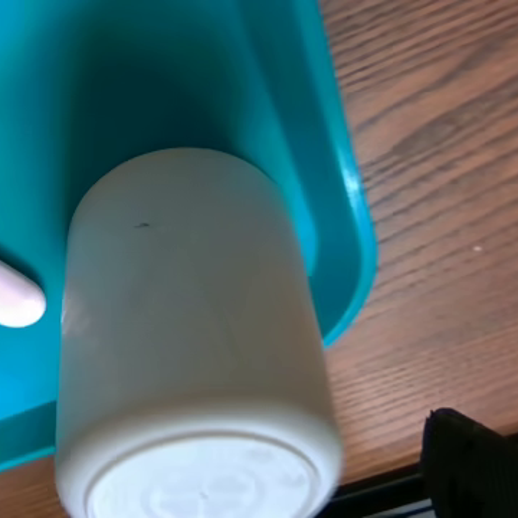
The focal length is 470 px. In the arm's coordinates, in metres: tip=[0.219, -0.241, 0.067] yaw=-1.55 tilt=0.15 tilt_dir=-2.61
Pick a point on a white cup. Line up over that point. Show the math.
White cup: at (197, 436)
Spot straight below the gripper: (205, 425)
Gap right in the image ≈ -0.002 m
Gap up in the image ≈ 0.013 m (as if seen from straight overhead; perspective puts the point's pixel below the landing spot)
Image right, in the arm's axes = (cos(yaw), sin(yaw)) = (cos(-1.55), sin(-1.55)) = (0.021, -1.000)
Image up, in the arm's axes = (-sin(yaw), cos(yaw)) = (1.000, 0.021)
Move = gap right × image right + gap up × image up = -0.002 × (0.021, -1.000) + 0.013 × (1.000, 0.021) = (0.013, 0.002) m
Goal = tip + move = (0.219, -0.241) + (0.013, 0.002) = (0.232, -0.239) m
Length of the move = √(0.013² + 0.002²) = 0.013 m
Lined up already (within 0.02 m)? 0.013 < 0.02, so yes
